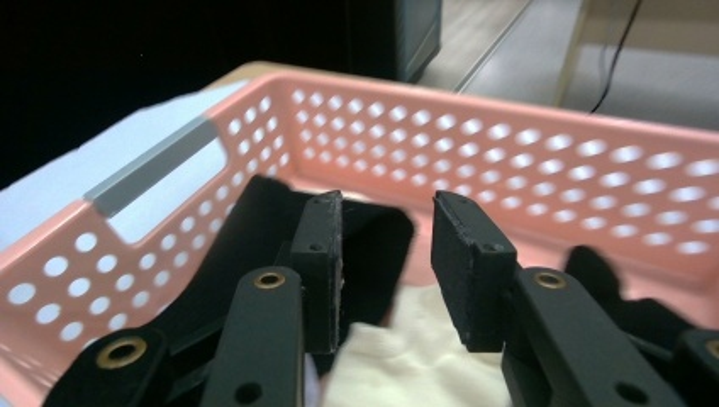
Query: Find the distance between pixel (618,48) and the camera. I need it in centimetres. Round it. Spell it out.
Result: One hundred fourteen centimetres
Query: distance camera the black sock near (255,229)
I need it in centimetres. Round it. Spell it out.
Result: Eighteen centimetres
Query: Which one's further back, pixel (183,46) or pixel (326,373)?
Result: Pixel (183,46)
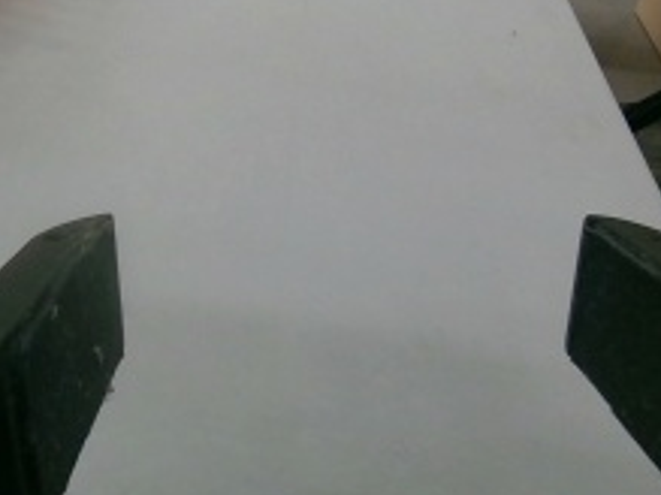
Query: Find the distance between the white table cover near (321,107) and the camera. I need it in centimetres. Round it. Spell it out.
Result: Twenty-four centimetres
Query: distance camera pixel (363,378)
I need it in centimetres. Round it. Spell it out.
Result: Fifteen centimetres
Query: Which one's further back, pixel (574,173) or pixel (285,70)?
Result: Pixel (285,70)
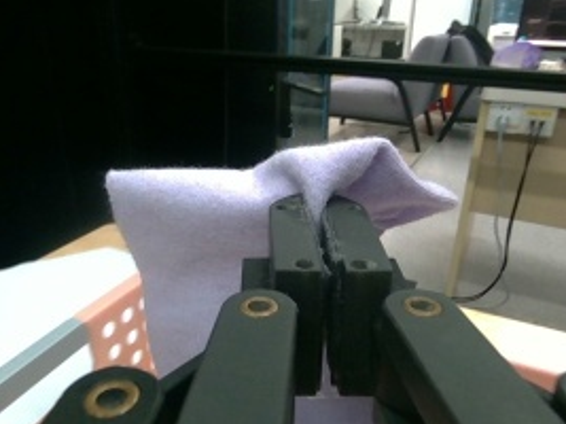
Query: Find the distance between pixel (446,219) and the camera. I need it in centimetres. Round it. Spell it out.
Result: Two hundred twelve centimetres
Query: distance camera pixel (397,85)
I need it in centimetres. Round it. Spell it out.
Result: Three hundred five centimetres
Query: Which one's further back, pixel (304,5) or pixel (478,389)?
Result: Pixel (304,5)
